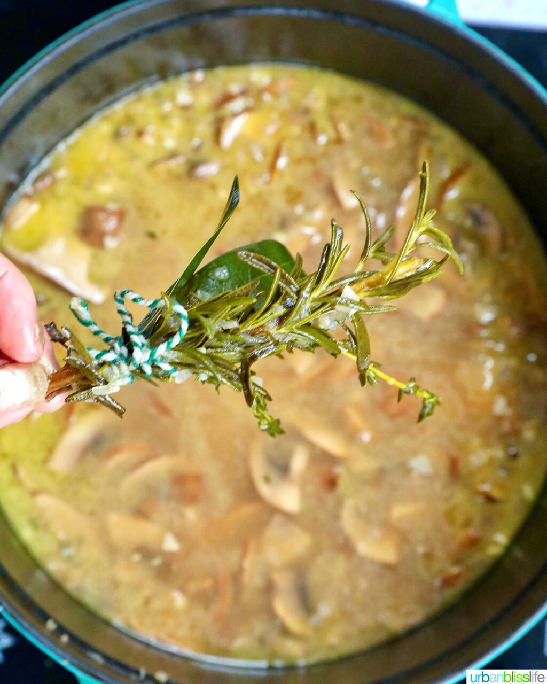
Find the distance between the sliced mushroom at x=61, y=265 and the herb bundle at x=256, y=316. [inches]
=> 6.5 in
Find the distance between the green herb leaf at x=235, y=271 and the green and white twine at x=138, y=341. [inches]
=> 1.8 in
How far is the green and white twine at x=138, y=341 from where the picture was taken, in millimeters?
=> 294 mm
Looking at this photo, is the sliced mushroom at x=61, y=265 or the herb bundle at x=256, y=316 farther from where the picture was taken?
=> The sliced mushroom
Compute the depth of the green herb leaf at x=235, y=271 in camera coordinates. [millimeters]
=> 323 mm
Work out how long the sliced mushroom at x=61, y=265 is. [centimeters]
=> 4.9 cm
